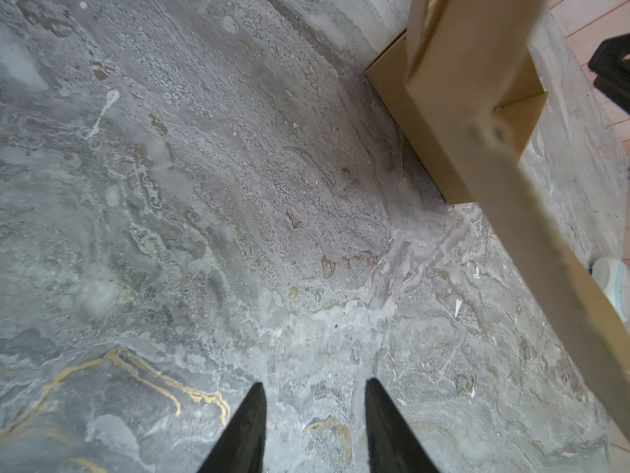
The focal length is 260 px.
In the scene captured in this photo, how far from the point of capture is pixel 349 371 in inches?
8.26

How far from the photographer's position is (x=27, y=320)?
0.405 ft

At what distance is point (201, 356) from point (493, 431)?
1.144ft

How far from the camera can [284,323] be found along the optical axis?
18.6 cm

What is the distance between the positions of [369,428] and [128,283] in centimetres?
13.7

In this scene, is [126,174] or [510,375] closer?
[126,174]

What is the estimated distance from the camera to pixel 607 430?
49.2cm

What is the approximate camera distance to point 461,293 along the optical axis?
0.939 feet

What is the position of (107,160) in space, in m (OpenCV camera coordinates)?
(-0.110, -0.038, 0.142)

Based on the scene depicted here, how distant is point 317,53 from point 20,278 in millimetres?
223

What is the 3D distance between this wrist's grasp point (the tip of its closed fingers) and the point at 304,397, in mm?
112

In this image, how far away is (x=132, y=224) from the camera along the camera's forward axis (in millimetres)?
146

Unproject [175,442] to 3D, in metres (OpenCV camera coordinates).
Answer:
(-0.080, 0.110, 0.149)

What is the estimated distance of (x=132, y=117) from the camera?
0.489 ft

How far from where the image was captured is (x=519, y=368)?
1.117 feet

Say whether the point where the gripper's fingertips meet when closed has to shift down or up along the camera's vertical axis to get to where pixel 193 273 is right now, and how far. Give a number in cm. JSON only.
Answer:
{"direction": "up", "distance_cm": 3.2}

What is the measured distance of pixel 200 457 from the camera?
15.5cm

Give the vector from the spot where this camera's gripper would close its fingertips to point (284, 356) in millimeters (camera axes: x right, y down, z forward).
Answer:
(-21, 26, 91)

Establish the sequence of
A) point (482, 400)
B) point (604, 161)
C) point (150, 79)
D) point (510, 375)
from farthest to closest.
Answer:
point (604, 161) > point (510, 375) > point (482, 400) > point (150, 79)

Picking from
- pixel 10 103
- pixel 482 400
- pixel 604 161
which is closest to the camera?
pixel 10 103

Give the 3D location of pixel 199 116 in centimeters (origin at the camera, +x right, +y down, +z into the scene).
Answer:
(-7.2, -6.9, 16.6)

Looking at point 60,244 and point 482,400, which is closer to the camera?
point 60,244

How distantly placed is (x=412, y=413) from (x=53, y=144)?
0.313 meters

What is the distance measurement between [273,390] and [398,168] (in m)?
0.201

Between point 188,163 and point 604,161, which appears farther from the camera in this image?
point 604,161

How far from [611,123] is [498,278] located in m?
0.545

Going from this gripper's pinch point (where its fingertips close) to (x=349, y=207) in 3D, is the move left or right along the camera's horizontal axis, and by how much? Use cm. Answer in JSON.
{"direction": "right", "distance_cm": 2.9}
